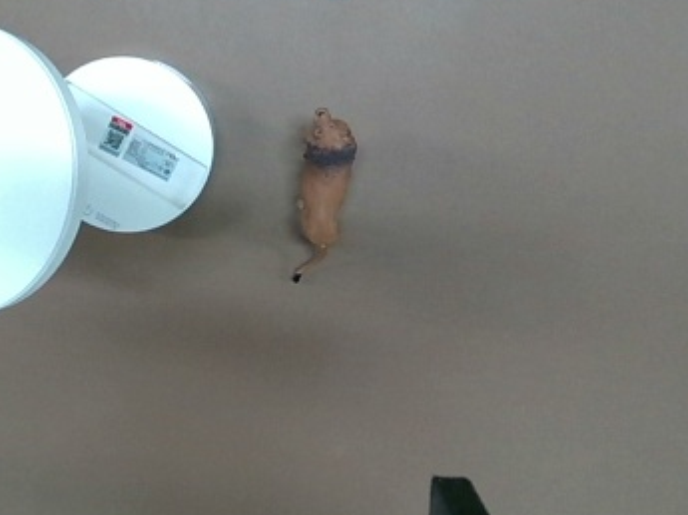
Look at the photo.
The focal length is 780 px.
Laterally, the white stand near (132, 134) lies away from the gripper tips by 7.1 centimeters to the left.
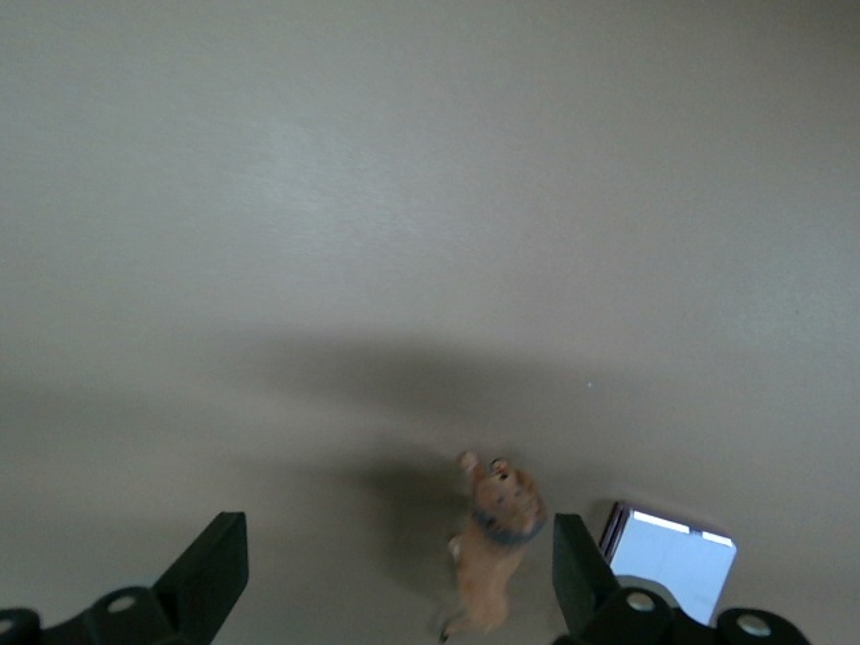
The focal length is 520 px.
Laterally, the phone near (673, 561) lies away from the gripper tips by 14.7 centimeters to the right.
